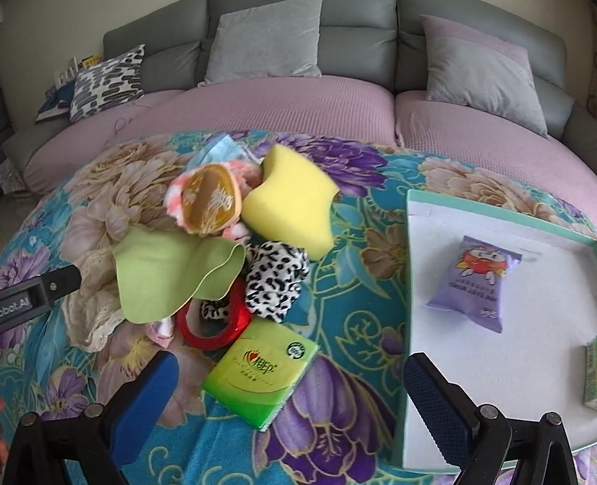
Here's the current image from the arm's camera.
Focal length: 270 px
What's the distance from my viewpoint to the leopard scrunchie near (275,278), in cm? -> Somewhere near 15.5 cm.
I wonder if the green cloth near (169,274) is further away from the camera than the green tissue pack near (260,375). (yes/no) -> Yes
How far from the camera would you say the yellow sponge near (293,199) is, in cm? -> I'd say 20.4 cm.
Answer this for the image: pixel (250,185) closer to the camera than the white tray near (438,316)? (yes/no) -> No
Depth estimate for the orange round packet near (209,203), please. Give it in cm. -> It's roughly 18.1 cm from the lens.
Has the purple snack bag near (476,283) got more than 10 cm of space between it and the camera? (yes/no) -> Yes
